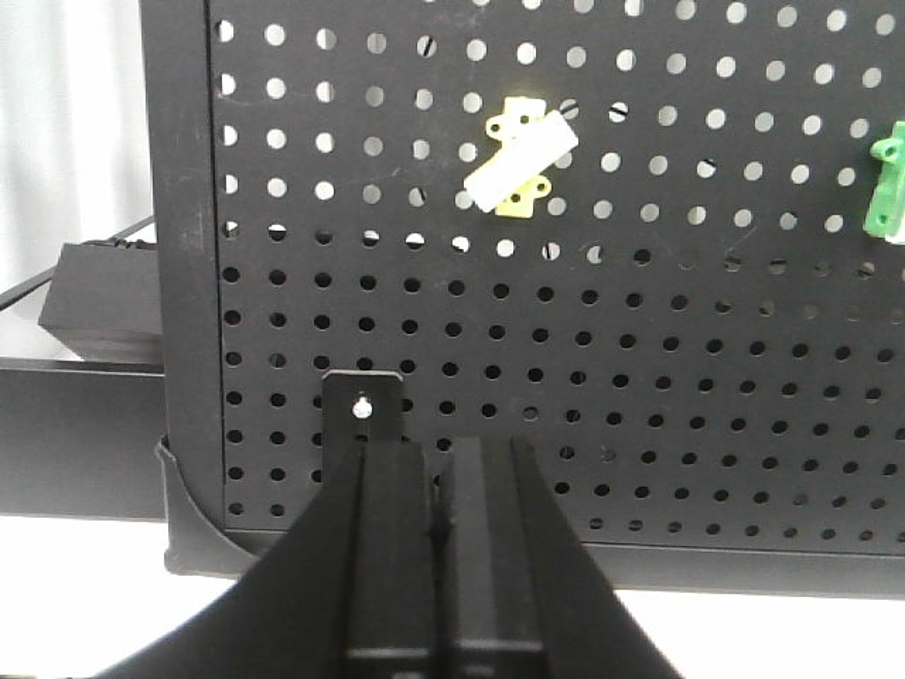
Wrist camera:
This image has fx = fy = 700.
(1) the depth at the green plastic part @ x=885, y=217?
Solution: Roughly 23.4 cm.
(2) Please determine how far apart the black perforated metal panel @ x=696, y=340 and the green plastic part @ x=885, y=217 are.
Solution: Roughly 7.2 cm.
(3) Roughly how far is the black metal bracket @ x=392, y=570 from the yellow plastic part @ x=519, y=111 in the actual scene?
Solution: It's about 17.5 cm.
